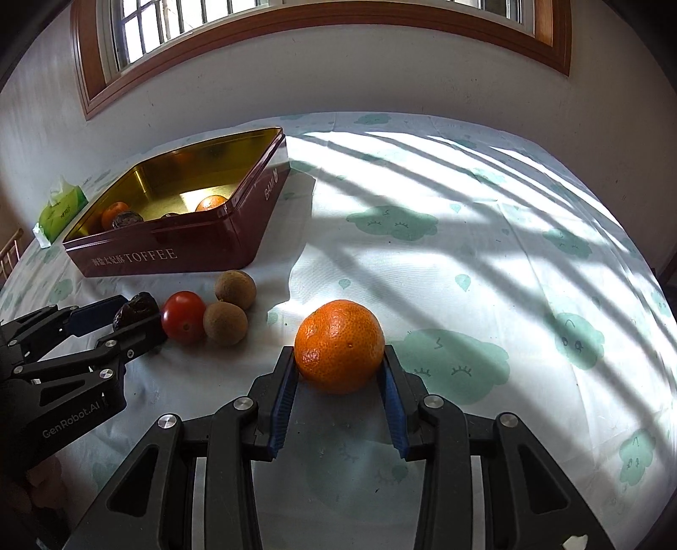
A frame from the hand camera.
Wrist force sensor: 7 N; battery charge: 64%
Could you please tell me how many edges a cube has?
Twelve edges
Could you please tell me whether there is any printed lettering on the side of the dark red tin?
Yes, there is.
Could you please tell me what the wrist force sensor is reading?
The wrist force sensor is reading 7 N.
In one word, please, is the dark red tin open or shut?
Open
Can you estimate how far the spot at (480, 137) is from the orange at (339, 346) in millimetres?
475
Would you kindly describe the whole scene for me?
A black gripper is holding an orange above a table covered with a pale cloth patterned with green clouds, while another black gripper on the left is by a dark, wrinkled item. A small red tomato-like fruit and two round brown items sit nearby, and behind them is a dark red tin with a gold interior holding a few more items. Sunlight from a wood-framed window casts striped shadows across the cloth.
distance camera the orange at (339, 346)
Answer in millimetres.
97
